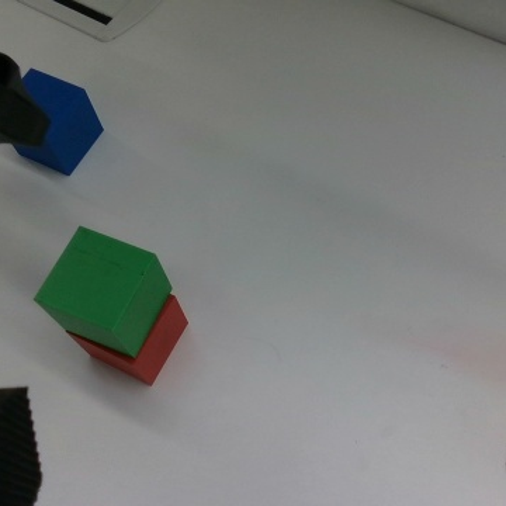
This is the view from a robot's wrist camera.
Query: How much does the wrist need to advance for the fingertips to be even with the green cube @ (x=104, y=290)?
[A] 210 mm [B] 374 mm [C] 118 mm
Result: A
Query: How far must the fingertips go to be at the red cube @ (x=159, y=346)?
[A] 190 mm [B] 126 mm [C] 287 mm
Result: C
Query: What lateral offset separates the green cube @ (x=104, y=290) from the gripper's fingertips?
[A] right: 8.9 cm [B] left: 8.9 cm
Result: B
